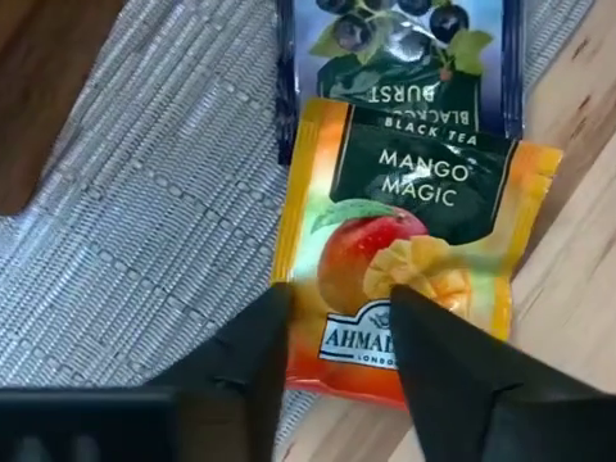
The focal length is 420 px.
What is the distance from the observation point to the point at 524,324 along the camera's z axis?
4.72 inches

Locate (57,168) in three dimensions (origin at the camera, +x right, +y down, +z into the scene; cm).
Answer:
(-7.0, -1.7, 11.6)

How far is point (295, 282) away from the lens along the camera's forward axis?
0.10 m

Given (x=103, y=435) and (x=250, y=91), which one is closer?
(x=103, y=435)

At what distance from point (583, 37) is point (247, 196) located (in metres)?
0.11

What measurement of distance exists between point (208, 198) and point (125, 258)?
0.096 ft

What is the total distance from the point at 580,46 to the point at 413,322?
0.315 ft

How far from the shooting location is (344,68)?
111 millimetres

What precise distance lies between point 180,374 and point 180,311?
2.35 inches

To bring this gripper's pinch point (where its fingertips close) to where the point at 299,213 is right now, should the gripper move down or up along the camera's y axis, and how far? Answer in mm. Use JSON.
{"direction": "up", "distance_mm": 24}

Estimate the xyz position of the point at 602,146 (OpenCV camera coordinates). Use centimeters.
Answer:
(8.5, -2.4, 11.9)

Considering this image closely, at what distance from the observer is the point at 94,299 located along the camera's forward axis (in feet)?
0.39

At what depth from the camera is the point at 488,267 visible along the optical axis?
0.348ft

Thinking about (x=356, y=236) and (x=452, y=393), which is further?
(x=356, y=236)

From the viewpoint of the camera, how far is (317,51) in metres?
0.11

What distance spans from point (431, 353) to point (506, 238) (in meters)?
0.04

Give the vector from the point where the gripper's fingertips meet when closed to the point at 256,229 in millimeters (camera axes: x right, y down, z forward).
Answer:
(-25, -21, 7)

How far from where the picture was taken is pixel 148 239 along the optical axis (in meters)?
0.12

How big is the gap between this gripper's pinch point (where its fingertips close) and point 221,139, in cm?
5.8

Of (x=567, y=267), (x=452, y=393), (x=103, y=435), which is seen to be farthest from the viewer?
(x=567, y=267)

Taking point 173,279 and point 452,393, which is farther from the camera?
point 173,279

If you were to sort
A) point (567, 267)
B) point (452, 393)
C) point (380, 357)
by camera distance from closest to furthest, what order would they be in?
point (452, 393) < point (380, 357) < point (567, 267)

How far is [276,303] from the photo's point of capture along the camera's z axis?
90 millimetres

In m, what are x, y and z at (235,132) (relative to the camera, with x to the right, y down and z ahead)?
(-0.020, -0.027, 0.116)

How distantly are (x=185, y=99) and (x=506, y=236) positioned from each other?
9.3 cm

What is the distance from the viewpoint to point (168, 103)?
0.12 m

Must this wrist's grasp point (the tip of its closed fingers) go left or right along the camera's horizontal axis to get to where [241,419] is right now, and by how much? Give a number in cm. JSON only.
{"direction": "left", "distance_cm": 1.9}
